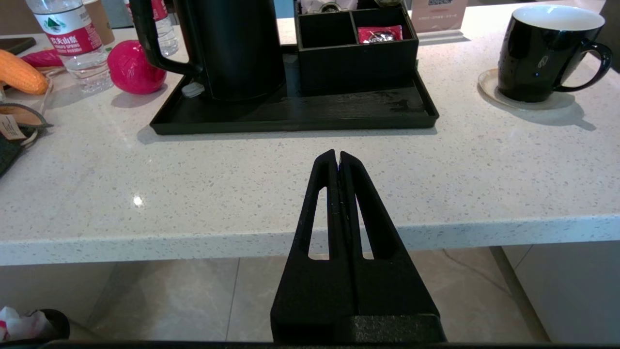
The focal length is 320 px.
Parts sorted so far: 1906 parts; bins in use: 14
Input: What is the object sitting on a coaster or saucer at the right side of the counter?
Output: It is a black mug with a white inside.
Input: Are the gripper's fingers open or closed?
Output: The gripper's fingers are closed, with their tips together.
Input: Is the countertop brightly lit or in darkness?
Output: The countertop is brightly lit.
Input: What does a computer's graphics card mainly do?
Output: It processes and renders the images that are shown on the screen.
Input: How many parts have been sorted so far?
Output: 1906 parts
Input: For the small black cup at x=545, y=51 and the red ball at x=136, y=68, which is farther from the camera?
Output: Comparing the red ball at x=136, y=68 and the small black cup at x=545, y=51, the more distant object is the red ball.
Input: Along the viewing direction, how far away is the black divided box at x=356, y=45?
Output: The black divided box at x=356, y=45 appears at a camera distance of 42.5 cm.
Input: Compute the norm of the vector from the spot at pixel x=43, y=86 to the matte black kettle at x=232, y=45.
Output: Going straight from the spot at pixel x=43, y=86 to the matte black kettle at x=232, y=45 covers 33.9 cm.
